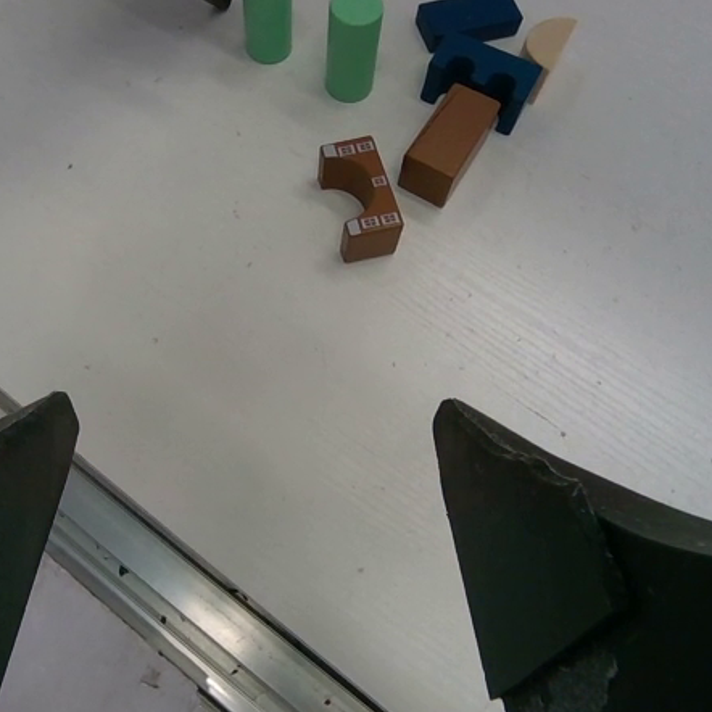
- Before grasping the green cylinder @ (355, 5), should you move the gripper right?
- Yes.
- Before grasping the brown block @ (351, 169), should you move the gripper right?
- Yes.
- Before grasping the dark blue block @ (488, 13), should you move the gripper right?
- Yes.
